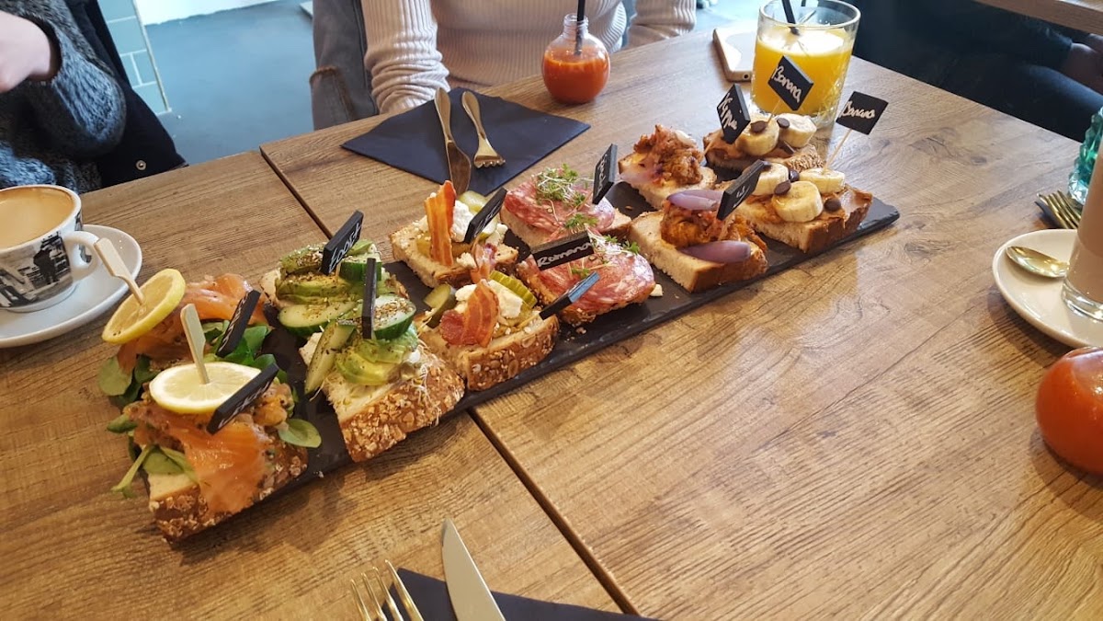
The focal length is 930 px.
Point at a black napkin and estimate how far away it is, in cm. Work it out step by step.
Position in the image: (497, 121)
Edge pixels: (343, 146), (588, 128)
Size in pixels = sqrt((588 - 343)**2 + (146 - 128)**2) = 246 px
Actual size ~ 24.5 cm
Depth = focal length * actual size / size in pixels = 930 * 24.5 / 246 = 92.6 cm
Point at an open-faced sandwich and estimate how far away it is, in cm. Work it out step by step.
Position in the image: (208, 457)
Edge pixels: (119, 482), (313, 429)
Size in pixels = sqrt((313 - 119)**2 + (482 - 429)**2) = 201 px
Actual size ~ 11.5 cm
Depth = focal length * actual size / size in pixels = 930 * 11.5 / 201 = 53.2 cm
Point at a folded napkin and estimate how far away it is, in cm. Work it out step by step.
Position in the image: (506, 604)
Edge pixels: (407, 589), (643, 617)
Size in pixels = sqrt((643 - 407)**2 + (617 - 589)**2) = 238 px
Actual size ~ 12.6 cm
Depth = focal length * actual size / size in pixels = 930 * 12.6 / 238 = 49.2 cm
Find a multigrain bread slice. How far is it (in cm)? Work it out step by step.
Position in the image: (390, 403)
Edge pixels: (336, 413), (462, 390)
Size in pixels = sqrt((462 - 336)**2 + (413 - 390)**2) = 128 px
Actual size ~ 8.0 cm
Depth = focal length * actual size / size in pixels = 930 * 8.0 / 128 = 58.1 cm
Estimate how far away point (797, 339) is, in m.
0.675
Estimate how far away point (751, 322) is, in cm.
69.5
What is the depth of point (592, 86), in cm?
97.4
